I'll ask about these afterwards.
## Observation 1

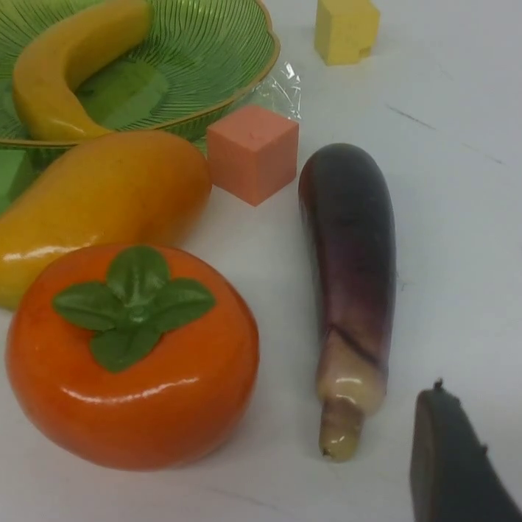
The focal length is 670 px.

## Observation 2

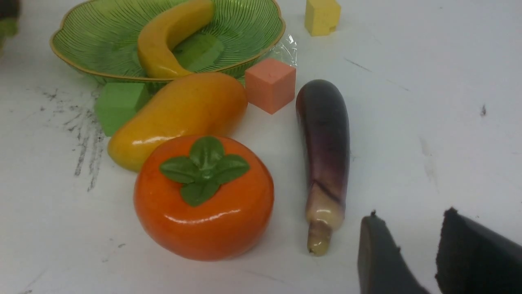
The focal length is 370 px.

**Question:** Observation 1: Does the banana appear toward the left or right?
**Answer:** Left

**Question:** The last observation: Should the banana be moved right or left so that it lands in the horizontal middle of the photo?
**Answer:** Right

